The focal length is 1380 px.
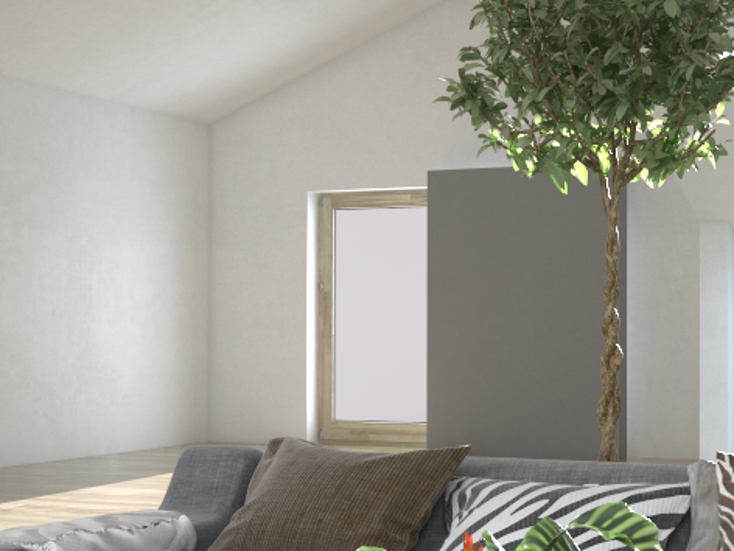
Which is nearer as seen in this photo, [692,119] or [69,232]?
[692,119]

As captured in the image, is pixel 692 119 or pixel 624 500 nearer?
pixel 624 500

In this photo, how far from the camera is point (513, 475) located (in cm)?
295

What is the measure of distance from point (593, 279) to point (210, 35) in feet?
11.1

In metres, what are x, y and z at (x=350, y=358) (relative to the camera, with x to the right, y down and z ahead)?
(-0.13, 0.71, 11.90)

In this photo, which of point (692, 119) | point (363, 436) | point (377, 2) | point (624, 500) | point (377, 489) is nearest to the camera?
point (624, 500)

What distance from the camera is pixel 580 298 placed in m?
10.4

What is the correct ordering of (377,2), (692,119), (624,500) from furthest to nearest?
1. (377,2)
2. (692,119)
3. (624,500)

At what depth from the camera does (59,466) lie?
10174 millimetres

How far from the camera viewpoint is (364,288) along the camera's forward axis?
11.9 meters

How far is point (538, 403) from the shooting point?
1049 cm

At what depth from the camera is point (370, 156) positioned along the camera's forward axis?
38.2 ft

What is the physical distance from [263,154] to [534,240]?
2.78 m

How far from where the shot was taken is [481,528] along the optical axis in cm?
268

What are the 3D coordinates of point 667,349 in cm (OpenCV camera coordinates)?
(229, 56, 1033)

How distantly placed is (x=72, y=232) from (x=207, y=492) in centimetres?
783

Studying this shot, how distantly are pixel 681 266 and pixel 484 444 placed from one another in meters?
2.06

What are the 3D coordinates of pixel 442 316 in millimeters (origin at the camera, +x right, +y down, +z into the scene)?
(598, 327, 10909)

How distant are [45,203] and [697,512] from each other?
8.56m

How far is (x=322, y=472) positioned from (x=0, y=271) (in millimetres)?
7638

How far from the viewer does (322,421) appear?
11976 mm

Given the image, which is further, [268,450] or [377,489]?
[268,450]

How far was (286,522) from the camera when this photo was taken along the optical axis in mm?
2905
